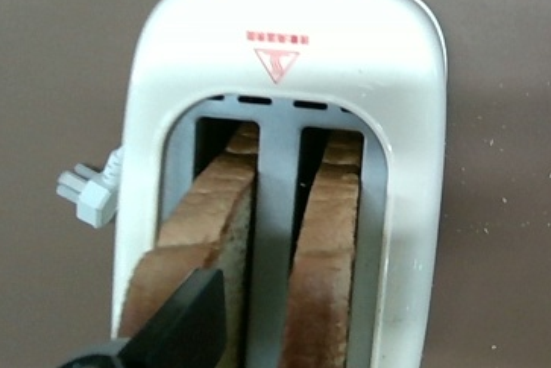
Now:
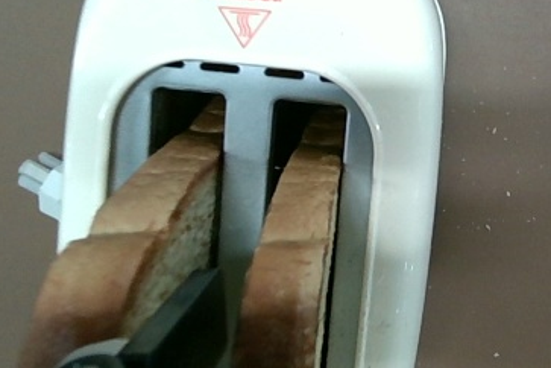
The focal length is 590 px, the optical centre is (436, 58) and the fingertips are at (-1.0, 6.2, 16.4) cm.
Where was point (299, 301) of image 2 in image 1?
[332, 300]
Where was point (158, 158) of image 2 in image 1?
[204, 179]
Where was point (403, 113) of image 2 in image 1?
[412, 138]
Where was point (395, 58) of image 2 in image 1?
[405, 90]
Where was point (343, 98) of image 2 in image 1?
[361, 125]
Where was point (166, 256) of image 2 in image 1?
[217, 263]
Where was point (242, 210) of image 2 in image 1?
[274, 222]
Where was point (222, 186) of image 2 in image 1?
[256, 201]
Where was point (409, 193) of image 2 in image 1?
[417, 209]
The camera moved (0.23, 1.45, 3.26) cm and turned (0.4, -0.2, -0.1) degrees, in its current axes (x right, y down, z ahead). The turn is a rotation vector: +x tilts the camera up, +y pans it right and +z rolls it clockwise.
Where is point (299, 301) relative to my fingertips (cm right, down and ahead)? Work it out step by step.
Match in image 1: (332, 300)
Lens distortion: small
Corrected for the turn = (332, 300) rotated by (-0.4, 0.2, 0.1) degrees = (333, 304)
Shift in x = 333 - 299 = 34 px
Pixels from centre = 333 - 436 = -103 px
Depth = (focal length × move right - pixels from centre × move ahead) / shift = (590 × 0.23 - (-103) × 3.26) / 34 = (135.7 - (-335.78)) / 34 = 471.48 / 34 = 13.9 cm
Right of the camera = (x - centre x) × depth / focal length = (299 - 436) × 13.9 / 590 = -3.2 cm
Down from the camera = (y - centre y) × depth / focal length = (301 - 58) × 13.9 / 590 = 5.7 cm
Offset = (right, down, depth) - fingertips = (-3.2, 5.7, 13.9) - (-1.0, 6.2, 16.4) = (-2.2, -0.5, -2.5) cm
Is that point where the fingertips would close? maybe
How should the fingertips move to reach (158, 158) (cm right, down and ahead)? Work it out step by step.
Match in image 1: (204, 179)
Lens distortion: small
Corrected for the turn = (204, 179) rotated by (-0.4, 0.2, 0.1) degrees = (206, 183)
Shift in x = 206 - 158 = 48 px
Pixels from centre = 206 - 436 = -230 px
Depth = (focal length × move right - pixels from centre × move ahead) / shift = (590 × 0.23 - (-230) × 3.26) / 48 = (135.7 - (-749.8)) / 48 = 885.5 / 48 = 18.4 cm
Right of the camera = (x - centre x) × depth / focal length = (158 - 436) × 18.4 / 590 = -8.7 cm
Down from the camera = (y - centre y) × depth / focal length = (158 - 58) × 18.4 / 590 = 3.1 cm
Offset = (right, down, depth) - fingertips = (-8.7, 3.1, 18.4) - (-1.0, 6.2, 16.4) = (-7.7, -3.1, 2.0) cm
Is that point where the fingertips would close? no
